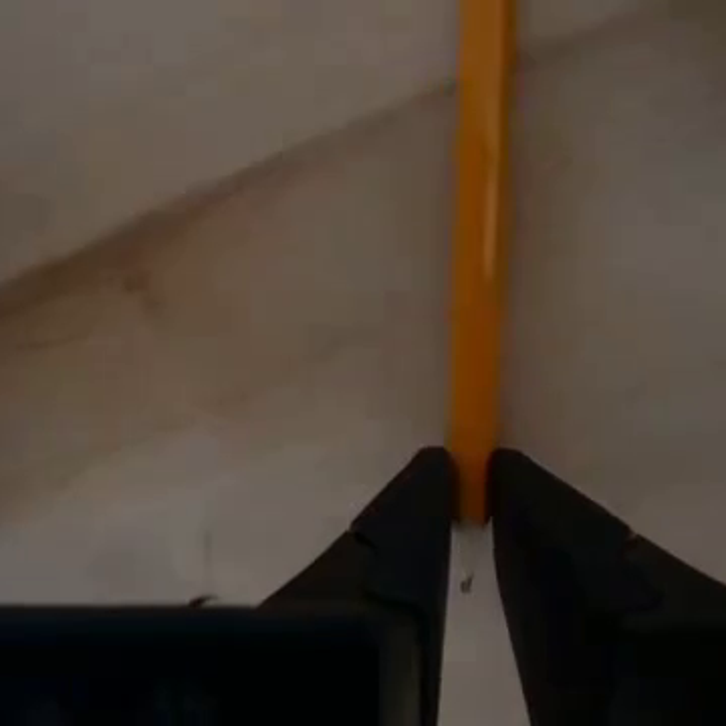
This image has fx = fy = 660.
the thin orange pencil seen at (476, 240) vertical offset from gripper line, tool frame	Up by 3.9 cm.
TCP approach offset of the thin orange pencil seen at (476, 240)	0.7 cm.
